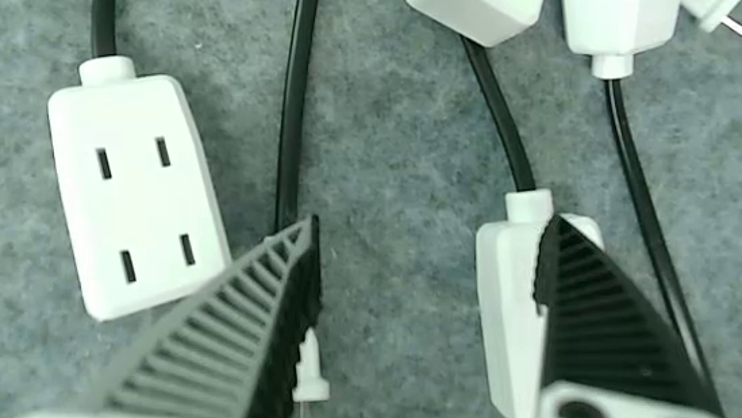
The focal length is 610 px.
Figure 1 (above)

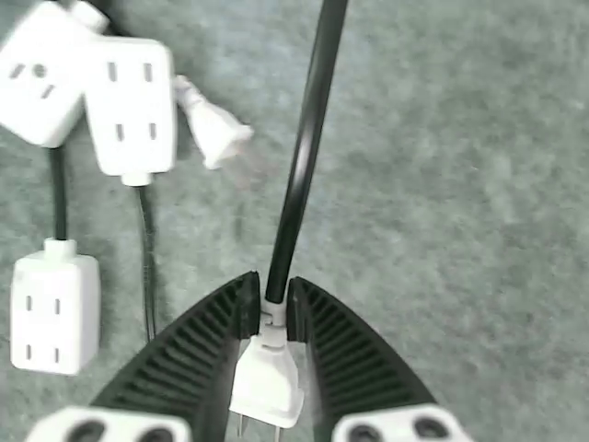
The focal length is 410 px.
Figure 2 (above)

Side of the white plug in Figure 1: left.
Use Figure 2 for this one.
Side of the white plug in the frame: left.
